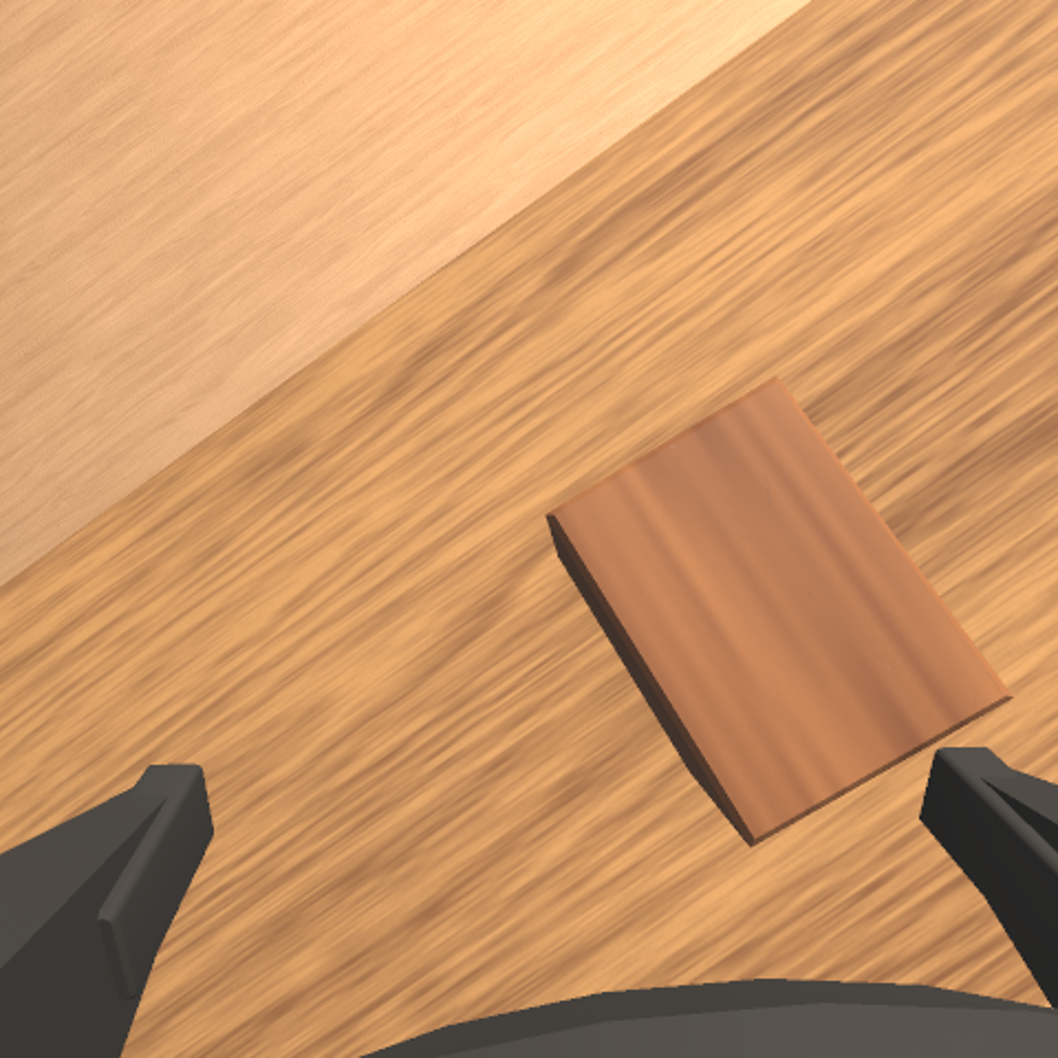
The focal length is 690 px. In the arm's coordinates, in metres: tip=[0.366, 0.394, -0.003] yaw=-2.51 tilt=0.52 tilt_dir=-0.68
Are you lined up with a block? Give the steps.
Block: pixel (770, 613)
Where the gripper would land: (574, 726)
Error right in the picture ≈ 0.028 m
Error up in the picture ≈ 0.021 m
Picture right, in the arm's axes = (cos(yaw), sin(yaw)) = (cos(-2.51), sin(-2.51)) = (-0.807, -0.590)
Picture up, in the arm's axes = (-sin(yaw), cos(yaw)) = (0.590, -0.807)
Move = error right × picture right + error up × picture up = 0.028 × (-0.807, -0.590) + 0.021 × (0.590, -0.807) = (-0.010, -0.033) m
Target = tip + move = (0.366, 0.394) + (-0.010, -0.033) = (0.356, 0.361) m
Length of the move = √((-0.010)² + (-0.033)²) = 0.034 m
Lined up (within 0.02 m)? 0.034 ≥ 0.02, so no
